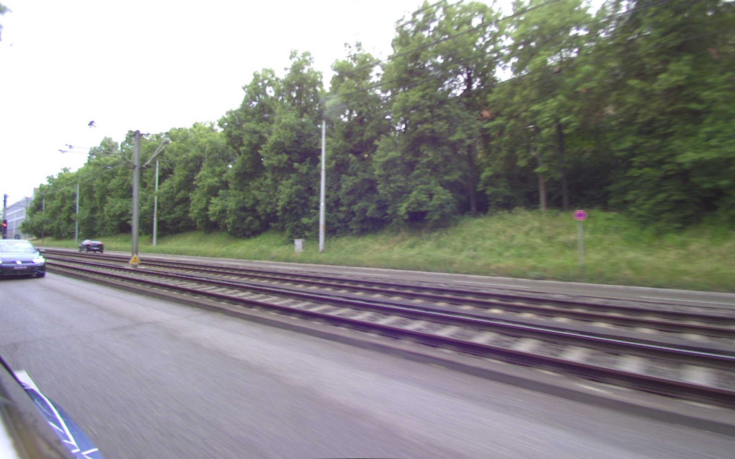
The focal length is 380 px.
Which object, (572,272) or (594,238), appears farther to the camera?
(594,238)

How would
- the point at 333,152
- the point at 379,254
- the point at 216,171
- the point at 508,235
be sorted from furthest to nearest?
1. the point at 216,171
2. the point at 333,152
3. the point at 379,254
4. the point at 508,235

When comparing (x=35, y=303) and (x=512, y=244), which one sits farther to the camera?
(x=512, y=244)

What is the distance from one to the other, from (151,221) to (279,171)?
2571 centimetres

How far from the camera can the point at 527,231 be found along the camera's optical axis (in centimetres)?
2110

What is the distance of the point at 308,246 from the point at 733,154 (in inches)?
980

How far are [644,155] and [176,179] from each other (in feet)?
152

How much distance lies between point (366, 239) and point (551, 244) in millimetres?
12737

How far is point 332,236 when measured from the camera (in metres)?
30.5

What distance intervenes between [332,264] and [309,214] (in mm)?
8453

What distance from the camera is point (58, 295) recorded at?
1011 cm

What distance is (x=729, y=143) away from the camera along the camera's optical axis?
47.3ft

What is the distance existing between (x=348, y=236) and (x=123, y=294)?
1994cm

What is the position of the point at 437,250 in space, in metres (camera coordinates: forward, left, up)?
(22.28, -4.43, -1.26)

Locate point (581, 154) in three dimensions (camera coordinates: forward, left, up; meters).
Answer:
(29.03, -16.72, 5.44)

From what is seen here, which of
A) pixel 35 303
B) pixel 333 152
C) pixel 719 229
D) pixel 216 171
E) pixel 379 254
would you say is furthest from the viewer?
pixel 216 171

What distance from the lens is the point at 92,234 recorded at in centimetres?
6932

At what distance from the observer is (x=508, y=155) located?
2418 cm

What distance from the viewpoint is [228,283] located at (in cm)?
1339

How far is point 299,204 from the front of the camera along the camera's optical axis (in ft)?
106

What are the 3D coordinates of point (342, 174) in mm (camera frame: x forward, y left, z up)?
(31495, 1554, 4275)

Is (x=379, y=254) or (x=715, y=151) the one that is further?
(x=379, y=254)

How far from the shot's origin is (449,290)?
10858mm
